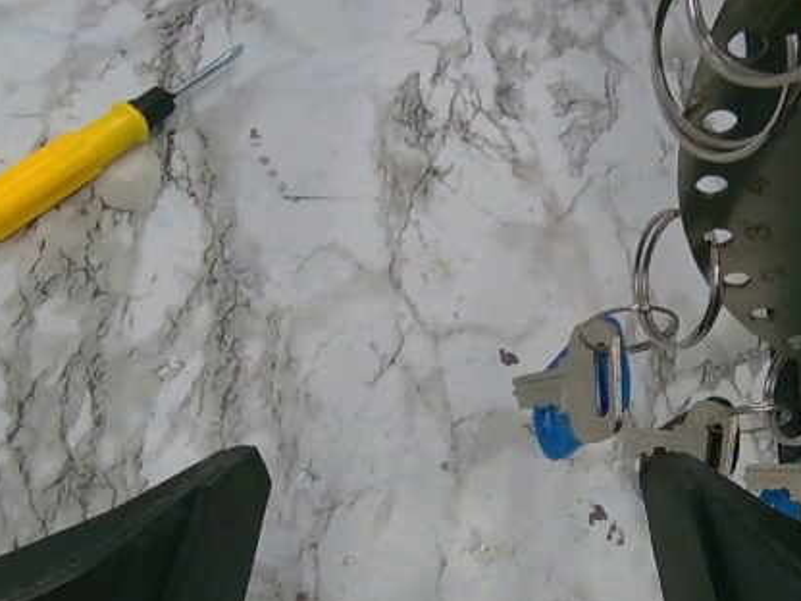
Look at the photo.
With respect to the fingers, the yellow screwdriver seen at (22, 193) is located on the left.
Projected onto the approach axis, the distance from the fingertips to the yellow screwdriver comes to 16 cm.
